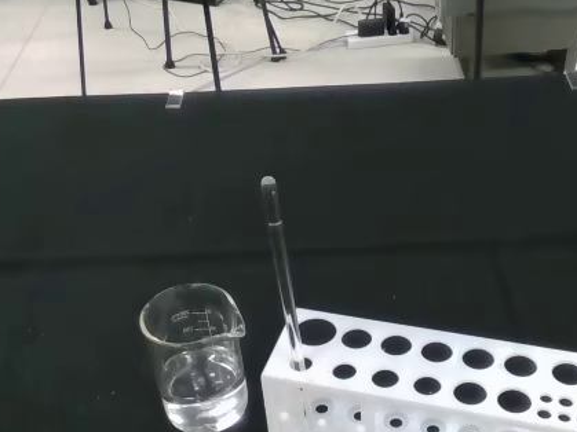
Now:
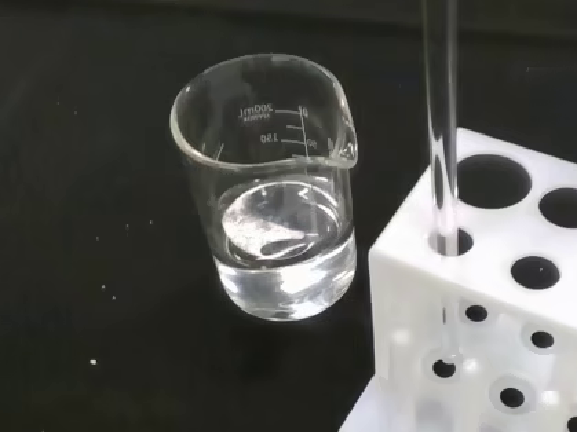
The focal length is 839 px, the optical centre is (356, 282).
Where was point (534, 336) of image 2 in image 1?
[355, 415]
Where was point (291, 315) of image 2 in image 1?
[212, 430]
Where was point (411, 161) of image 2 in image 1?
[268, 331]
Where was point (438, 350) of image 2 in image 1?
[303, 431]
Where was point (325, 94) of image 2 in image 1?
[221, 300]
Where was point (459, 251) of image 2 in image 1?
[305, 367]
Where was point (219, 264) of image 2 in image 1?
[166, 403]
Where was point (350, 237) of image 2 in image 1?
[243, 381]
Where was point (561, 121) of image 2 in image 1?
[352, 295]
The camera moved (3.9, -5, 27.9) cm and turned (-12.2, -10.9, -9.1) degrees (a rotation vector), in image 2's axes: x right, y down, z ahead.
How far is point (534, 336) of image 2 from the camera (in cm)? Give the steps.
Match in image 1: (355, 415)
Lens distortion: small
With the camera's turn undone = (355, 415) rotated by (12.2, 10.9, 9.1) degrees = (509, 247)
Shift in y = 247 - 336 = -89 px
Pixels from centre = 247 - 282 = -35 px
Depth = (focal length * move down - pixels from centre * move ahead) / shift = (839 * (-5) - (-35) * 27.9) / (-89) = (-4195 - (-976.5)) / (-89) = -3218.5 / (-89) = 36.2 cm
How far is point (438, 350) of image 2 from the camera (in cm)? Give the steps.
Match in image 1: (303, 431)
Lens distortion: small
With the camera's turn undone = (303, 431) rotated by (12.2, 10.9, 9.1) degrees = (454, 254)
Shift in y = 254 - 350 = -96 px
Pixels from centre = 254 - 282 = -28 px
Depth = (focal length * move down - pixels from centre * move ahead) / shift = (839 * (-5) - (-28) * 27.9) / (-96) = (-4195 - (-781.2)) / (-96) = -3413.8 / (-96) = 35.6 cm
